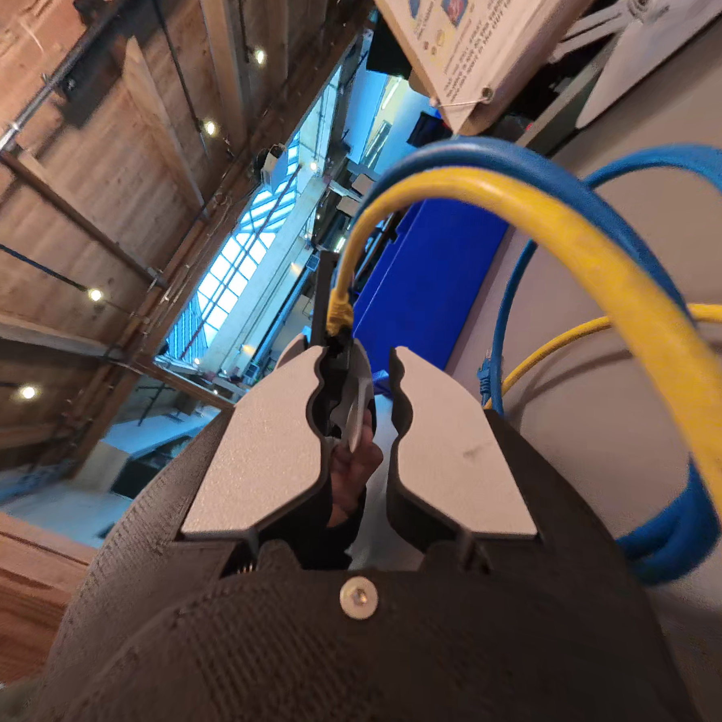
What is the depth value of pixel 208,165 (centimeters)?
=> 492.9 cm
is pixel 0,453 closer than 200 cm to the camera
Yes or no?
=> No
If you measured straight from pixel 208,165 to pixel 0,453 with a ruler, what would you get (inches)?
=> 179.2 in
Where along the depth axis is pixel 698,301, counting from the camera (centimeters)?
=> 14.0 cm
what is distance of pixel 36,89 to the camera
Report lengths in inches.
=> 95.5 in
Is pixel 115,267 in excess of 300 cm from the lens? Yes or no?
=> Yes
